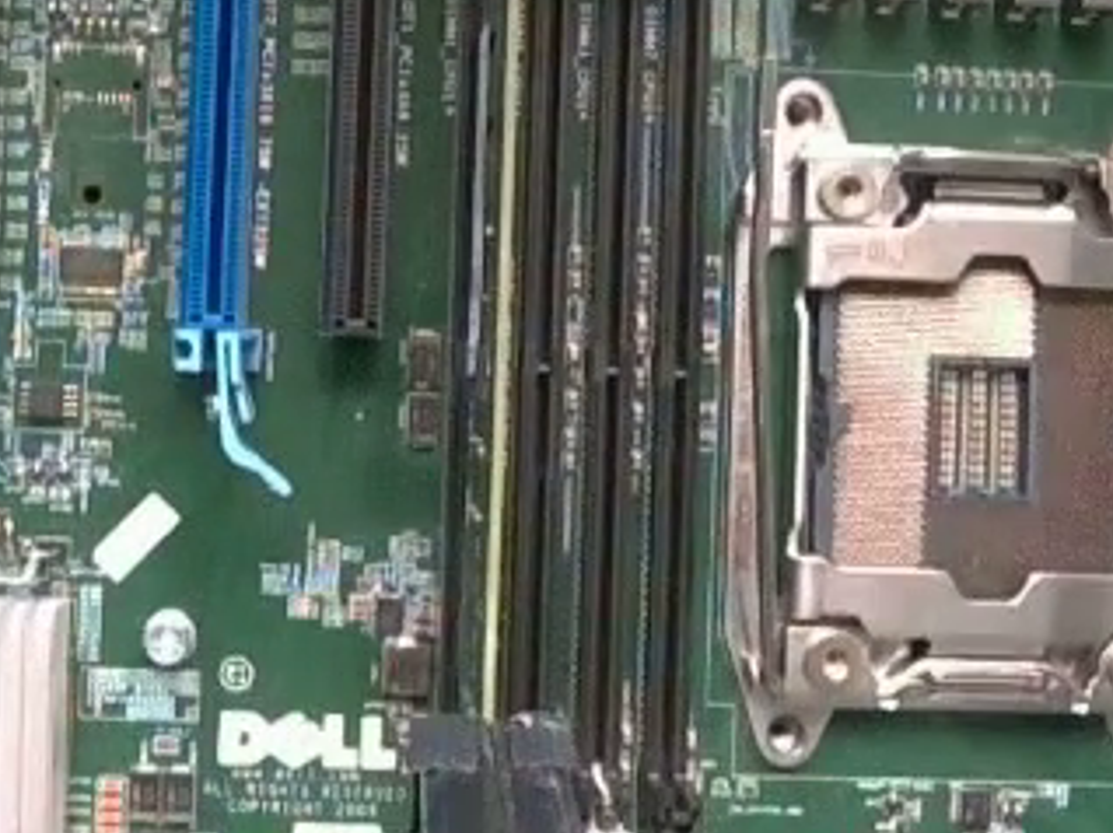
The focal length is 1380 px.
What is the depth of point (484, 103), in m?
0.205
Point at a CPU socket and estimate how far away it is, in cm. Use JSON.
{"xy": [978, 337], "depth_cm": 20.7}
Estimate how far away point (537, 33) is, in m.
0.207
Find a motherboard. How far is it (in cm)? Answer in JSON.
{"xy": [488, 64], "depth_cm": 19.4}
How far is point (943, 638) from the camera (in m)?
0.203
